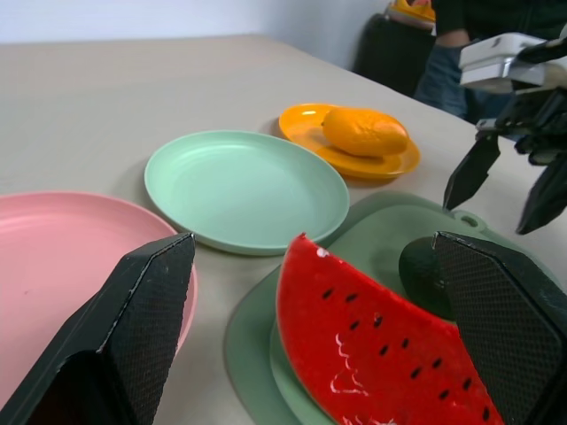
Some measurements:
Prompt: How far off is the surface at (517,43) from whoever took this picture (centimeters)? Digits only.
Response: 21.2

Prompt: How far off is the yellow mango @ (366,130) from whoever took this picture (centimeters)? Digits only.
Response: 42.1

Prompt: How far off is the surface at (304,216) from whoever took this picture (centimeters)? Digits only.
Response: 32.4

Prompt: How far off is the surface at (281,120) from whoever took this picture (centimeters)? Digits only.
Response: 45.0

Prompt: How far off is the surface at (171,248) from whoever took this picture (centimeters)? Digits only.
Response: 8.4

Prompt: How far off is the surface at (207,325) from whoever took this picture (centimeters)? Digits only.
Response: 22.1

